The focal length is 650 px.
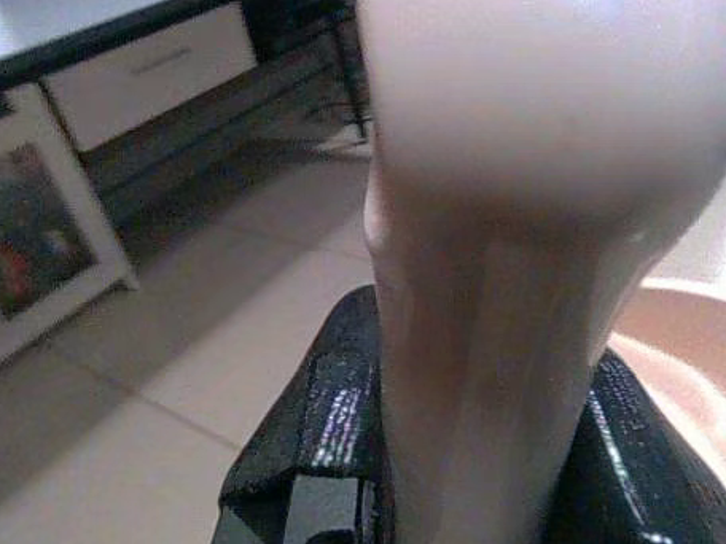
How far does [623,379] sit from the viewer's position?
2.69 inches

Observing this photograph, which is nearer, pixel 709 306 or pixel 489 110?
pixel 489 110

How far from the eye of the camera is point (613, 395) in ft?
0.220

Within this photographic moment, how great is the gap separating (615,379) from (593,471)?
0.036 ft

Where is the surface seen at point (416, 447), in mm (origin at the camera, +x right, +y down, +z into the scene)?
(5, 17, 61)

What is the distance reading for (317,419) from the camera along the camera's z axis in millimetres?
65

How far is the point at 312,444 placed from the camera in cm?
6.3

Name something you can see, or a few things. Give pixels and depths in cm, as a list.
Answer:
- pale pink rounded-top handle (546, 213): 5.6 cm

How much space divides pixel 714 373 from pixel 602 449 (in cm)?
53.9

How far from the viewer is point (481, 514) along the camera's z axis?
0.210ft

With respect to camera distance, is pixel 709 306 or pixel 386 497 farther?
pixel 709 306

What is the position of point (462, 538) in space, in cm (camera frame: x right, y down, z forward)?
(1.0, 2.8, 6.7)

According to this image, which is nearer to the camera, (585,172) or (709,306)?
(585,172)

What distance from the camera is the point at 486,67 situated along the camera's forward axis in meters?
0.055

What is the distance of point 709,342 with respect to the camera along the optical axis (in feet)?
1.710

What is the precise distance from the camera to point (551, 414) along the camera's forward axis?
5.6 centimetres

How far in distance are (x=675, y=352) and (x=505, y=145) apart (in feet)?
1.823
